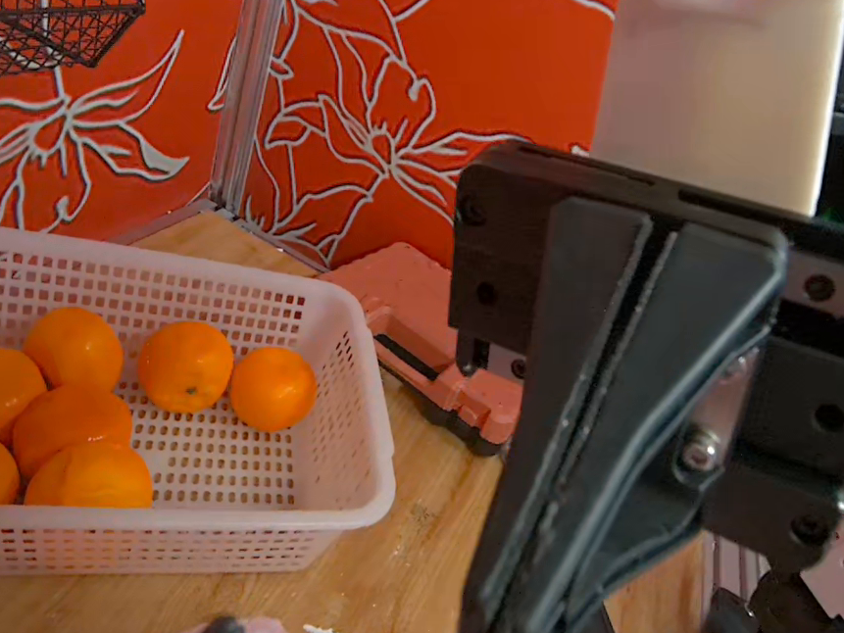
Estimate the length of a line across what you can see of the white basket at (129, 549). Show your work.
Actual span ~ 25.5 cm
Edges: (65, 237), (69, 573)
Span in the image = sqrt((69 - 65)**2 + (573 - 237)**2) = 336 px
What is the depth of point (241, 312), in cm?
61.8
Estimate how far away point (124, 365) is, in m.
0.593
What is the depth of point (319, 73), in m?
0.854
